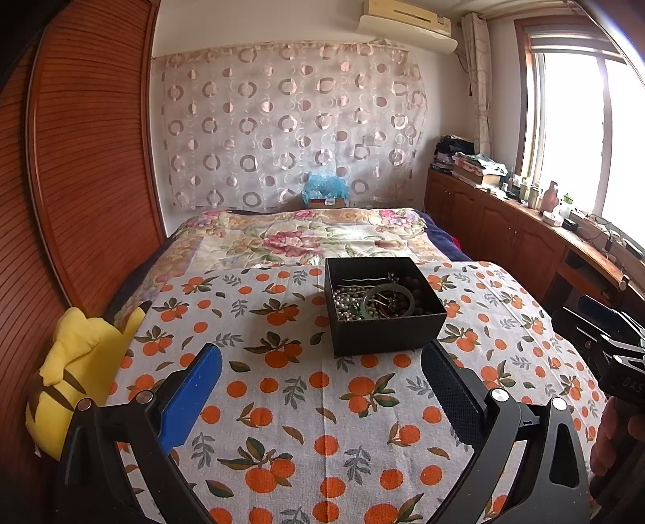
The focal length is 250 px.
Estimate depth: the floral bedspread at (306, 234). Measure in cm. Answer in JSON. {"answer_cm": 123.8}
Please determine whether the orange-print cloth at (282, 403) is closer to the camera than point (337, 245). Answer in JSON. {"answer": true}
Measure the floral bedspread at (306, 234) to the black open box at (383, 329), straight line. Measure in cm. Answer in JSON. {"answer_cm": 103.1}
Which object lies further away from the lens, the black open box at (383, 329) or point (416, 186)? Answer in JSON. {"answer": "point (416, 186)"}
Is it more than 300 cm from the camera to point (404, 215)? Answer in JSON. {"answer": false}
